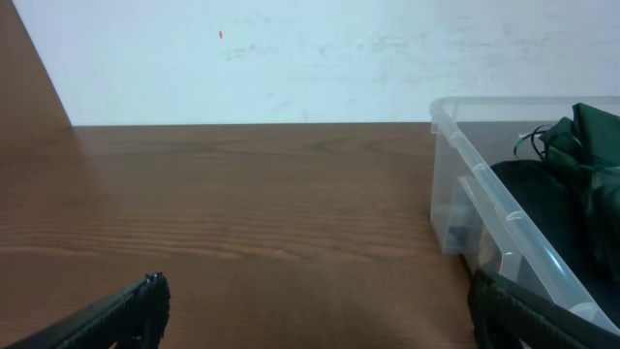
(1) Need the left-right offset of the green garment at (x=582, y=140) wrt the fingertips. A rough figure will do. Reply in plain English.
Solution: Seen from the wrist camera, the green garment at (x=582, y=140) is offset from the fingertips by 0.20 meters right.
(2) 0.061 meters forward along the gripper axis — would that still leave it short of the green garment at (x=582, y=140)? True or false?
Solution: true
